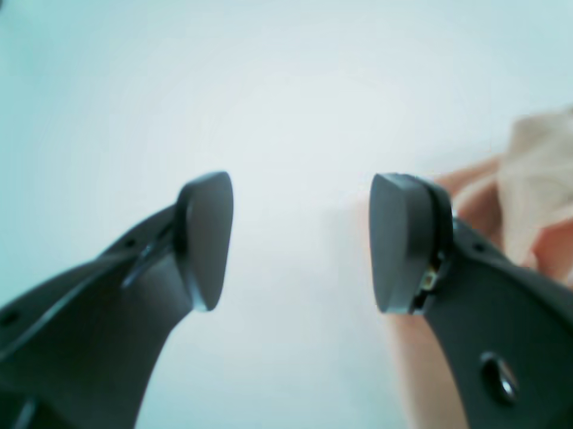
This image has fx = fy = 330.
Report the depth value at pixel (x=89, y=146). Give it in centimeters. ~30 centimeters.
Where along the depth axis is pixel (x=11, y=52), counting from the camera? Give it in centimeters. ~36 centimeters.
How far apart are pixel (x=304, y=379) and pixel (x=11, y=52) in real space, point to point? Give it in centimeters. ~44 centimeters.
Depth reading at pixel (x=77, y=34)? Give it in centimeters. ~35 centimeters.
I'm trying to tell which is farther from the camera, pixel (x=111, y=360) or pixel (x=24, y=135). Pixel (x=24, y=135).
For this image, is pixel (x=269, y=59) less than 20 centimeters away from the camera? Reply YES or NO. NO.
